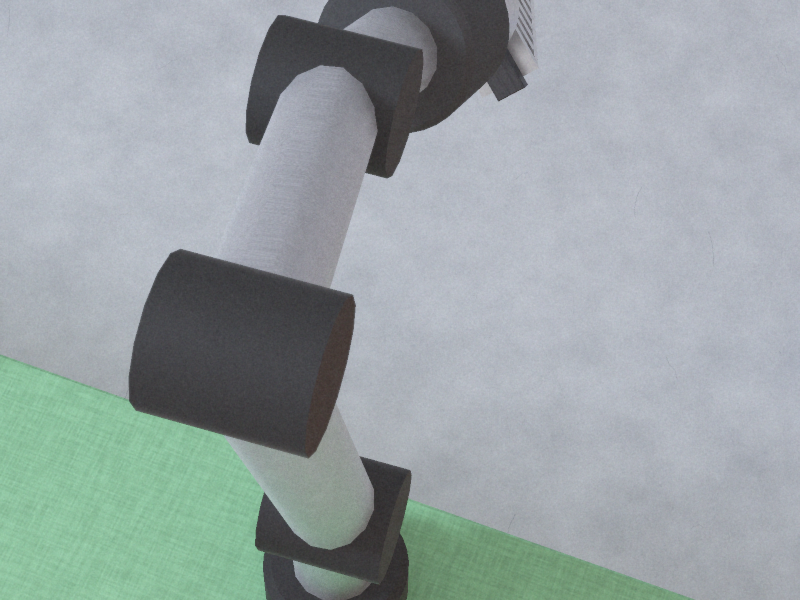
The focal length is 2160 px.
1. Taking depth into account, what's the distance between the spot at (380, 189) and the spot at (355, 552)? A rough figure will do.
104 cm
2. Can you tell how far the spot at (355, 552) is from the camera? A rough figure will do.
94 cm
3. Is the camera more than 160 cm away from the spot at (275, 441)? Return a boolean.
false
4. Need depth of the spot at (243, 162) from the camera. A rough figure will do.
196 cm
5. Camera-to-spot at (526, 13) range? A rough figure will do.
103 cm
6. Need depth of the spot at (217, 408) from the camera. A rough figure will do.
65 cm
